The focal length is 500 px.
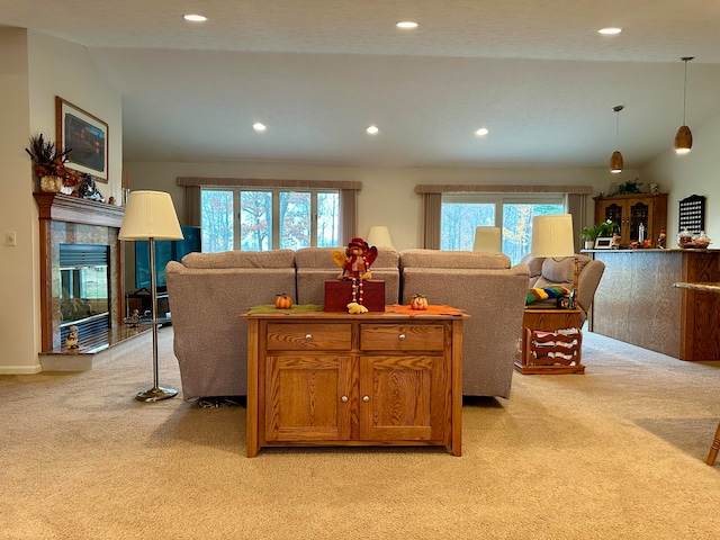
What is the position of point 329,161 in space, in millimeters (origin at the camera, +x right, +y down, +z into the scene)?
(-495, -1738, 7973)

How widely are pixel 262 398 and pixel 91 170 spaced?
12.2ft

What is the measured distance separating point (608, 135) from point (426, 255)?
536 cm

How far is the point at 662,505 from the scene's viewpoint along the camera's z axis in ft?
6.37

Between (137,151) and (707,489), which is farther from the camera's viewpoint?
(137,151)

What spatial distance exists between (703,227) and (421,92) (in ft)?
14.6

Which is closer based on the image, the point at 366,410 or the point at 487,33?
the point at 366,410

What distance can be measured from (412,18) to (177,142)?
14.8ft

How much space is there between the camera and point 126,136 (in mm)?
7000

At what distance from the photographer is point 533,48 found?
454 centimetres

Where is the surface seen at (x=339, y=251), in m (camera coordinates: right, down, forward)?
(-0.11, -0.10, 2.70)

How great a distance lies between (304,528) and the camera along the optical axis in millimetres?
1772

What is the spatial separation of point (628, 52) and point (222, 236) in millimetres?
6082

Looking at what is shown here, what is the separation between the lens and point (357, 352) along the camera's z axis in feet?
7.91

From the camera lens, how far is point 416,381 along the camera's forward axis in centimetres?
242

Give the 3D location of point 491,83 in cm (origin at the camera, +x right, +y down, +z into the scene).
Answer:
(153, -217, 582)

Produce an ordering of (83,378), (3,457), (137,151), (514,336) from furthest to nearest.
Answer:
(137,151) → (83,378) → (514,336) → (3,457)

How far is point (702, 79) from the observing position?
19.1 ft

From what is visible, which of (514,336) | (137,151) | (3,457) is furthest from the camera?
(137,151)

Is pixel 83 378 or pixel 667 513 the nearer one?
pixel 667 513

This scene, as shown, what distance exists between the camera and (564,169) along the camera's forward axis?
8305mm

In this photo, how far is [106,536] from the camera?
1720 mm

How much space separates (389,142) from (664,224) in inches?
177
